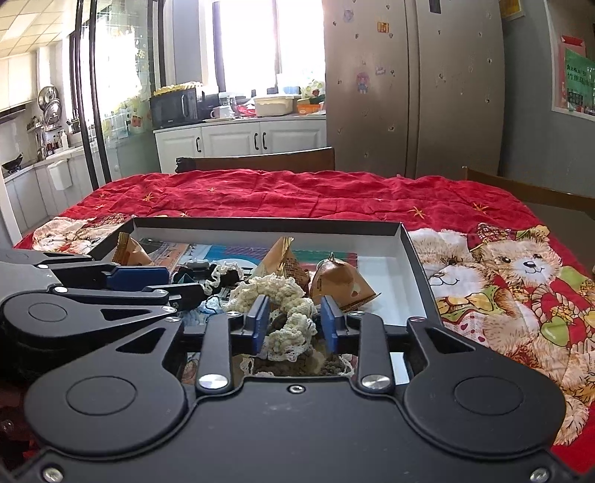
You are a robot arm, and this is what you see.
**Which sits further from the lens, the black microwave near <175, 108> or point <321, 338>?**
the black microwave near <175, 108>

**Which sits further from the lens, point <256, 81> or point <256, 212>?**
point <256, 81>

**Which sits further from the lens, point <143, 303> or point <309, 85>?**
point <309, 85>

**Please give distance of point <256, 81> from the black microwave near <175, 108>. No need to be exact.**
0.7 m

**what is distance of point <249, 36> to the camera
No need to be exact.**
1.8 m

